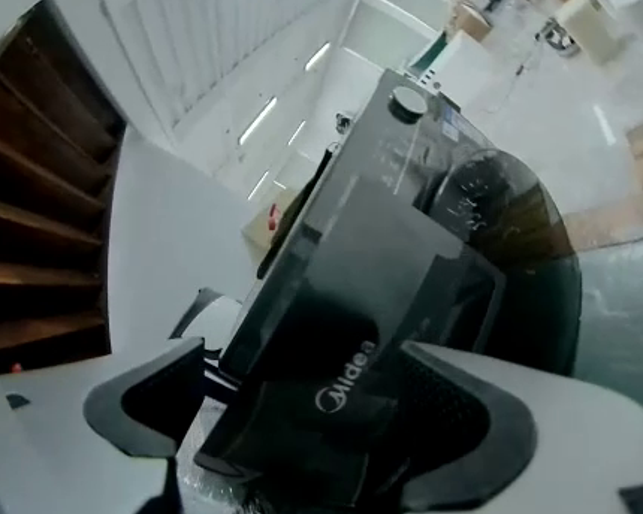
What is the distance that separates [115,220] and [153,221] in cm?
29.6

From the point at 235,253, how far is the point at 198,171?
2.432ft

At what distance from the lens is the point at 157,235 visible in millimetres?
1384

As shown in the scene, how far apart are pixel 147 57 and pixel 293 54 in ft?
10.360

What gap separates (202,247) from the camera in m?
1.503

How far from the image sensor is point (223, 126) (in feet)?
9.343

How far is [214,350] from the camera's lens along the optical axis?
3.116 feet

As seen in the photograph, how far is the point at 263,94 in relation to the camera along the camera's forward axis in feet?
10.995

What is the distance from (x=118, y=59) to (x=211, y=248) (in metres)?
1.474

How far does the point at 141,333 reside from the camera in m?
1.276

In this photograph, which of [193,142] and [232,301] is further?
[193,142]

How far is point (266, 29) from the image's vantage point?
7.331ft

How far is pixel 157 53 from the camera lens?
116.3 cm

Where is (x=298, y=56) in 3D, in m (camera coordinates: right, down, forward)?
(-0.368, -3.922, 3.444)

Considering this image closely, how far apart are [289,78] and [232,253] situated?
164.84 inches

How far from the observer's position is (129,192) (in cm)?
131.1

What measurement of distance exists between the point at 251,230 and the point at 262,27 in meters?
3.002

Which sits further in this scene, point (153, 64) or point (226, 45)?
point (226, 45)

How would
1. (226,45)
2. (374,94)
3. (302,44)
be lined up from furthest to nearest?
(302,44), (226,45), (374,94)

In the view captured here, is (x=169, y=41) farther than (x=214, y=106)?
No

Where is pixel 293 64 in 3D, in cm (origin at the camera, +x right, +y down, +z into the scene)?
(-47.1, -379.5, 356.3)

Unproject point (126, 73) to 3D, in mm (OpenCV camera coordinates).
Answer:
(-1290, -1216, 901)

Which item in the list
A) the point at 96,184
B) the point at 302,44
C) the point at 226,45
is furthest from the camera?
the point at 302,44
